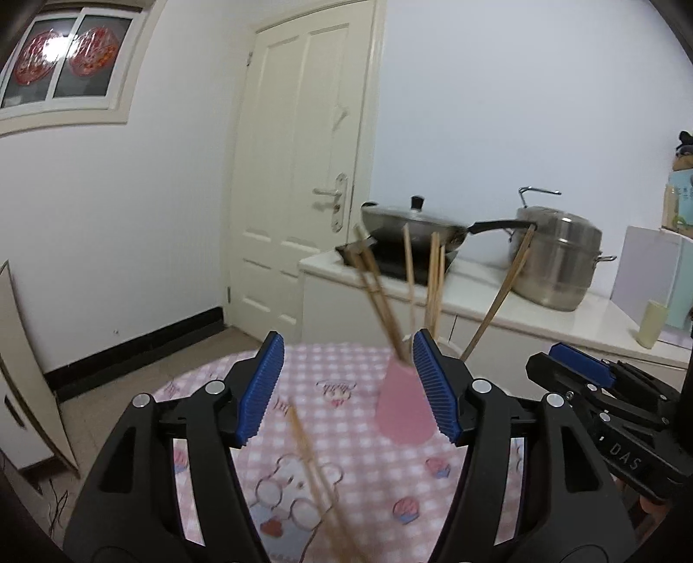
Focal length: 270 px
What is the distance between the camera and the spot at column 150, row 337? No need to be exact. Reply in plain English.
The spot at column 150, row 337 lies at roughly 120 centimetres from the camera.
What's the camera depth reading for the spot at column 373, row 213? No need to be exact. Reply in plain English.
The estimated depth of the spot at column 373, row 213 from the camera is 68 centimetres.
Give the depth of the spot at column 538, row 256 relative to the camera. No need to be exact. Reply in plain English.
Relative to the camera, the spot at column 538, row 256 sits at a depth of 53 centimetres.
